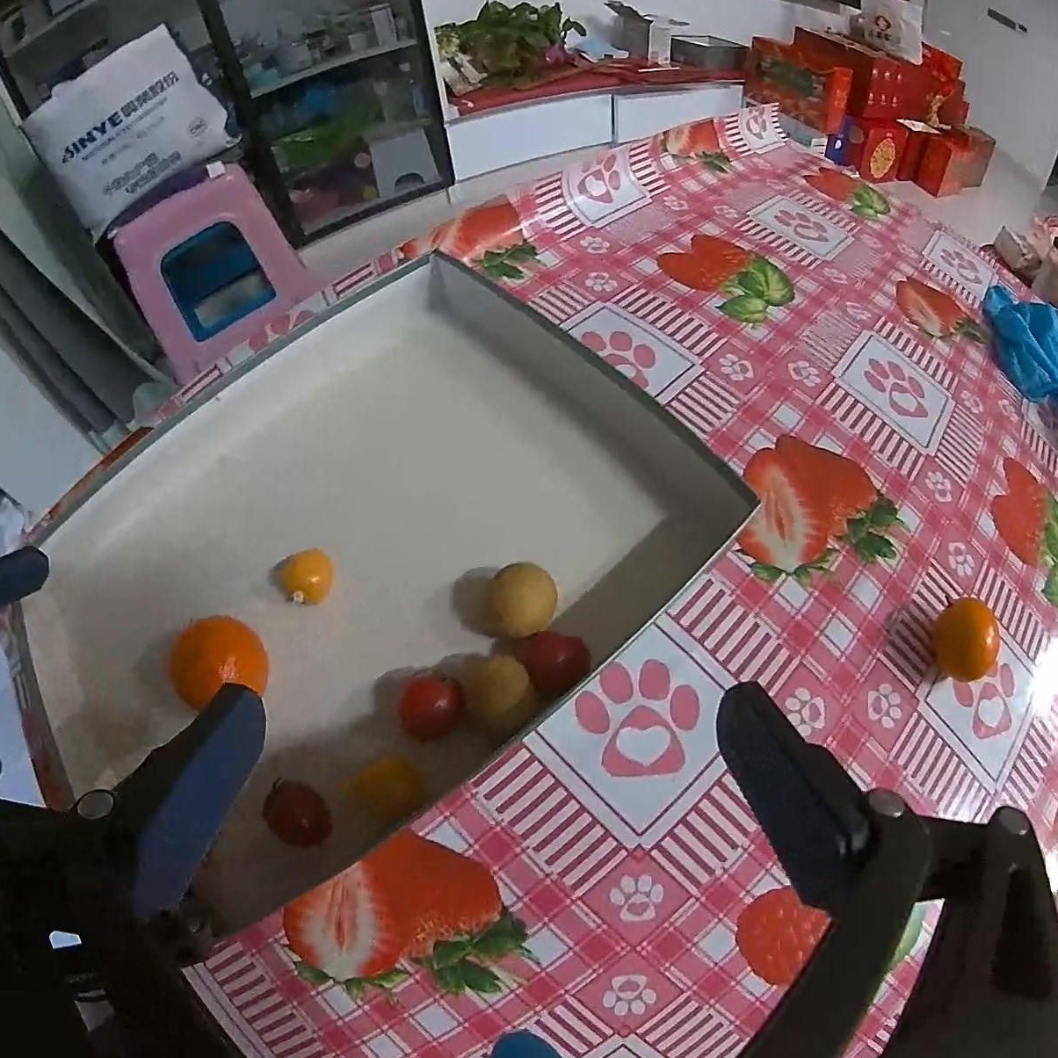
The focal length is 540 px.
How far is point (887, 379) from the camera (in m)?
0.244
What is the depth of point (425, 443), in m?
0.246
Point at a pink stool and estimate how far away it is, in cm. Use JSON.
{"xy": [206, 257], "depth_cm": 83.5}
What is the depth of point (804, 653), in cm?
18.6
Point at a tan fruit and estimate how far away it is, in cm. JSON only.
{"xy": [525, 590], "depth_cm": 18.5}
